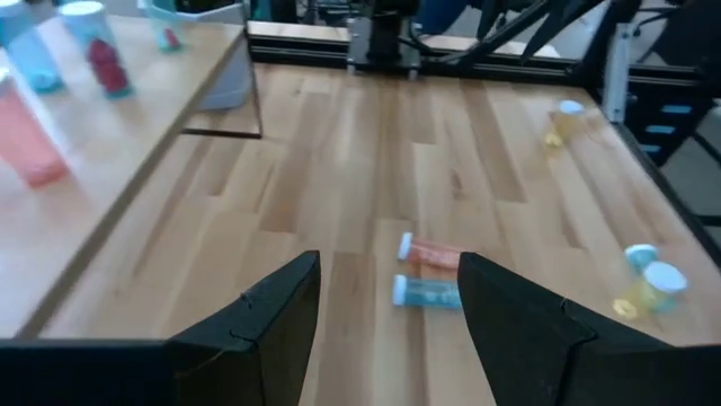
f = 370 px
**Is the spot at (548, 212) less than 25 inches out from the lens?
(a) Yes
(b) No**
(a)

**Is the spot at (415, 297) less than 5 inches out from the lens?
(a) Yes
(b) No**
(b)

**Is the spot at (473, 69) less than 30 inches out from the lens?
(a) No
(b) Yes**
(b)

